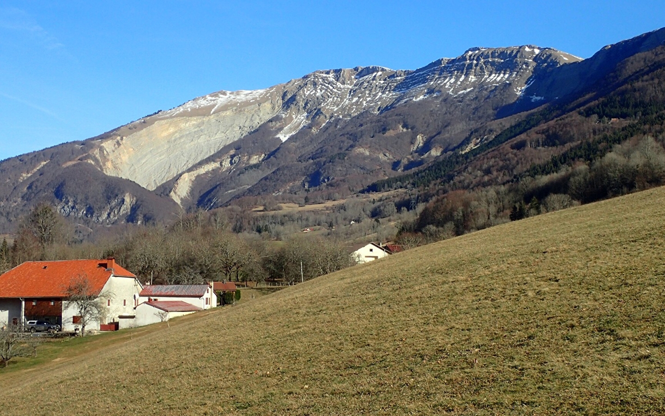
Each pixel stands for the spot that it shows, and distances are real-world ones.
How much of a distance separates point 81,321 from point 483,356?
59778mm

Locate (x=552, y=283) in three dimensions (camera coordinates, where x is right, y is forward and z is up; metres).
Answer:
(9.65, 24.97, -3.32)

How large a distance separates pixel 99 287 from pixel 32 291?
857cm

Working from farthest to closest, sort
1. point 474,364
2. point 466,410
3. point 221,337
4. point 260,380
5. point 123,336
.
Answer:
point 123,336, point 221,337, point 260,380, point 474,364, point 466,410

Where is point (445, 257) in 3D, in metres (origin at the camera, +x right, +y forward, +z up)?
(7.92, 39.72, -3.47)

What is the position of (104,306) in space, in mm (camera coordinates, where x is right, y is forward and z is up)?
(-27945, 69688, -12033)

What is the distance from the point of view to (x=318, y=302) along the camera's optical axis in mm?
35531

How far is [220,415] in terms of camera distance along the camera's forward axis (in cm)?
1905

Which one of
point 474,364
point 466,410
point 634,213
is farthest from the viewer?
point 634,213

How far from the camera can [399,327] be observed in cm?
2458

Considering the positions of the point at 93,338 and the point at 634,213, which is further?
the point at 93,338

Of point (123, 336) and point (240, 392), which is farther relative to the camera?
point (123, 336)

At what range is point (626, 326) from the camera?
18.2m

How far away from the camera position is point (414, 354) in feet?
68.0

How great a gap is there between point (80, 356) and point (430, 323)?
110ft

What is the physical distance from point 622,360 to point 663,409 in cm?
302

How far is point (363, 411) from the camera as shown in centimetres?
1686

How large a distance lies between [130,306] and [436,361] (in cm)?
6566

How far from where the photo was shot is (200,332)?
36.0 meters

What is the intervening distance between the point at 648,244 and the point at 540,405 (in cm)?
1679

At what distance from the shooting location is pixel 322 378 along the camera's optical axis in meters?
20.6

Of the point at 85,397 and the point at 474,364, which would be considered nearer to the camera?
the point at 474,364

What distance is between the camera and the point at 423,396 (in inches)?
664
